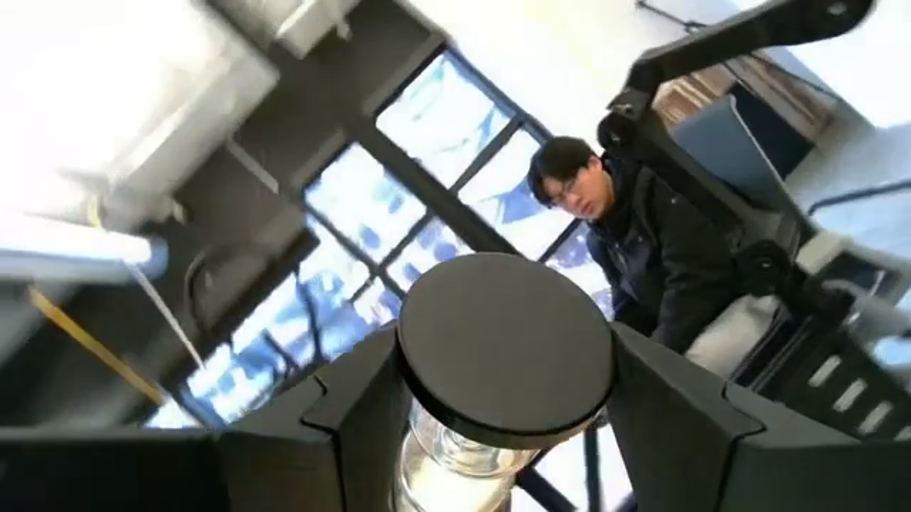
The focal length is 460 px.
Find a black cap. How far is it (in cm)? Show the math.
Position in the image: (504, 332)
Edges: (400, 351), (611, 351)
Span in the image = 611 − 400 = 211 px
Actual span ≈ 4.3 cm
Distance from the camera = focal length × actual span / span in the image = 460 × 4.3 / 211 = 9.4 cm
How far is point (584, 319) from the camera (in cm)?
10.0
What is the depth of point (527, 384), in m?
0.087
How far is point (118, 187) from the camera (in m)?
2.663
